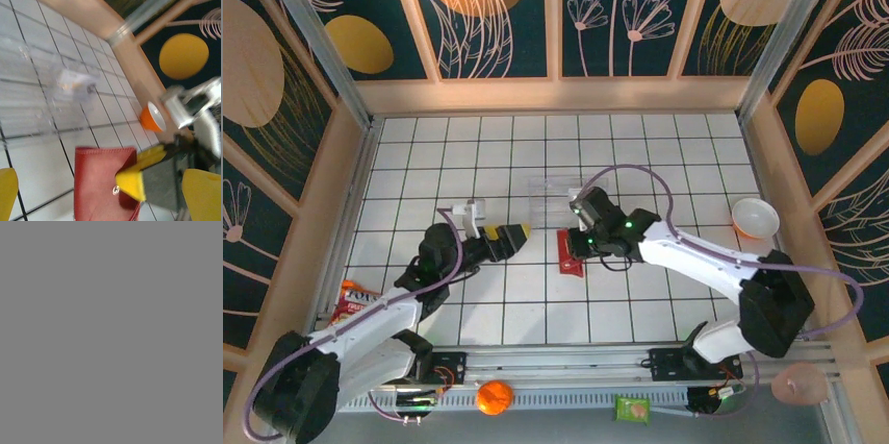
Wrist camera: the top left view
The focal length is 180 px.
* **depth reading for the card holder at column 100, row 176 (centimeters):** 20.6
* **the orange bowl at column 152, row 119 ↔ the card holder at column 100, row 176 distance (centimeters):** 44.5
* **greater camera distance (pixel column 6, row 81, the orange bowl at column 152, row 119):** orange bowl at column 152, row 119
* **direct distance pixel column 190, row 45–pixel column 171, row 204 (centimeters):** 68.7
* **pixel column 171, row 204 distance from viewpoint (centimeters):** 19.2
